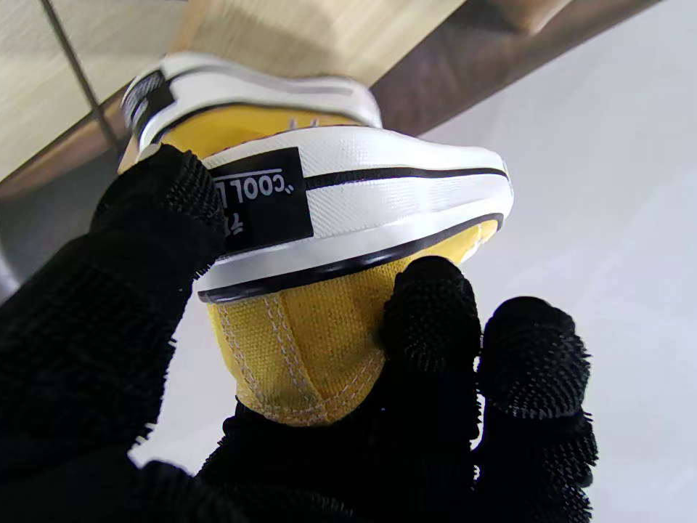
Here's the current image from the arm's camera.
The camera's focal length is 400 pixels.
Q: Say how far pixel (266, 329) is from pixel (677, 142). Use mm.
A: 407 millimeters
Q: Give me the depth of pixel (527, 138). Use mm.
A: 383 millimeters
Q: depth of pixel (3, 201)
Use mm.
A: 518 millimeters
